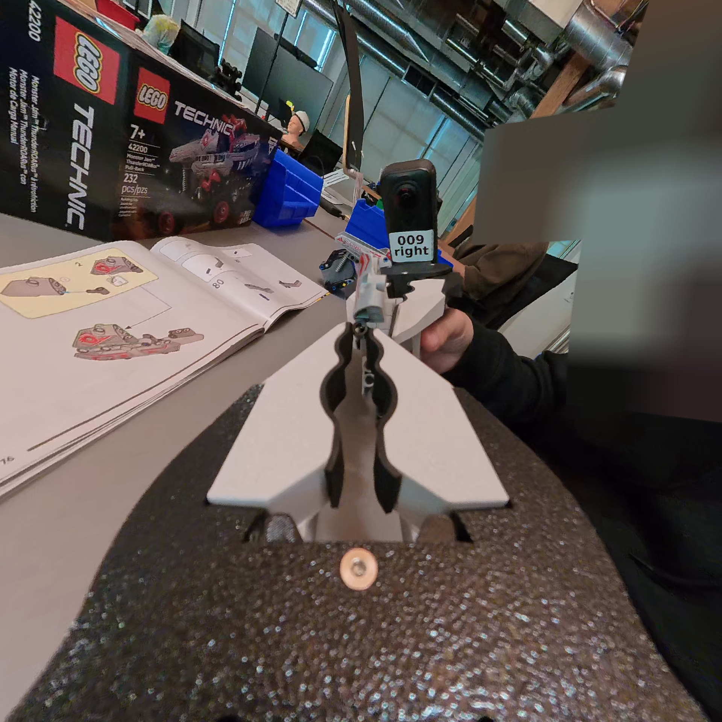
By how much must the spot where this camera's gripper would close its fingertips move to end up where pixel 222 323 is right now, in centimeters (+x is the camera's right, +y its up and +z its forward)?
(-11.0, 1.5, 8.8)

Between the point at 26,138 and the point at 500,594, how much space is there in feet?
1.135

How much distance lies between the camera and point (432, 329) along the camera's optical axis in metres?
0.235

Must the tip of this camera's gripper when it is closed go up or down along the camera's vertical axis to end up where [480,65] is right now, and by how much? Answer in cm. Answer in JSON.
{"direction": "up", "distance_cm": 410.3}

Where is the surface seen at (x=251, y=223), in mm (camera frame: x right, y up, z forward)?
(-178, 222, 491)

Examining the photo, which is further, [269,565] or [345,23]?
[345,23]

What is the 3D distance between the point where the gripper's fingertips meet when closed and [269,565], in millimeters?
114

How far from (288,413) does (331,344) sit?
1.51 inches

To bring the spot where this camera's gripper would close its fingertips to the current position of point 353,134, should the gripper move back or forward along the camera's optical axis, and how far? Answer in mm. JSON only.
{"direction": "forward", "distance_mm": 975}

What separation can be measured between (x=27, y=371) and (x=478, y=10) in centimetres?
582.4

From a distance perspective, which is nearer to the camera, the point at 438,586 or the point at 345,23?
the point at 438,586

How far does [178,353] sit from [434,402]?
184mm

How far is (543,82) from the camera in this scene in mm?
3593

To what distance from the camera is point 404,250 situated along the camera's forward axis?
287mm

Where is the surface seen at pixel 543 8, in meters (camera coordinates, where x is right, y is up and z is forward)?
(1.532, 2.965, 2.547)

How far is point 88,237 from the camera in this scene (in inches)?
9.93

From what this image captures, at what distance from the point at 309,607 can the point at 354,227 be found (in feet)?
2.549

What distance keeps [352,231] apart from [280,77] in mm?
5762

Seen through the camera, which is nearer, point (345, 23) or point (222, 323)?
point (222, 323)

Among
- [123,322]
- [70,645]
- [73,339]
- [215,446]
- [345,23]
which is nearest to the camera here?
[70,645]

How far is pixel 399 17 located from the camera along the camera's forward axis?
4.263 metres

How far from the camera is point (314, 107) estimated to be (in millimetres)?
4974

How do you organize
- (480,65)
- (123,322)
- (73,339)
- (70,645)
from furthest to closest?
(480,65), (123,322), (73,339), (70,645)

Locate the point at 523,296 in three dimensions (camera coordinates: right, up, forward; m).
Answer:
(0.682, 0.270, 1.270)

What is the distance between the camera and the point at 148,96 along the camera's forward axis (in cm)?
22.2

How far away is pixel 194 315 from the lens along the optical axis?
0.233 metres

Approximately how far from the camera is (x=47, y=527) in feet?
0.369
